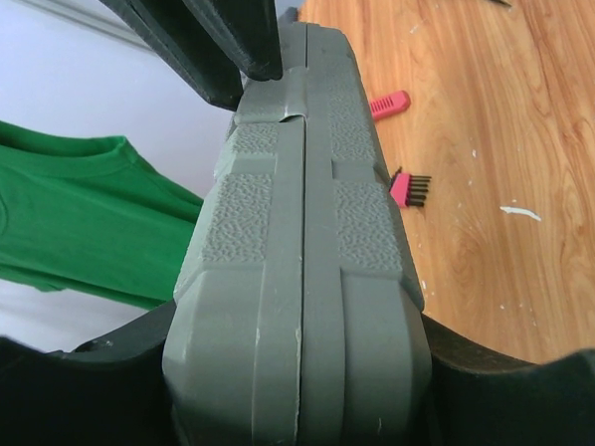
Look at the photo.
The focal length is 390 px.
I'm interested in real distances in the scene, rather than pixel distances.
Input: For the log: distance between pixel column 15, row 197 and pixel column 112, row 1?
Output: Around 41.4 cm.
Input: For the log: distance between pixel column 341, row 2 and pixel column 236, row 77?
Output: Around 57.4 cm.
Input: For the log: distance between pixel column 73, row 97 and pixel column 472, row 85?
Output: Around 74.2 cm.
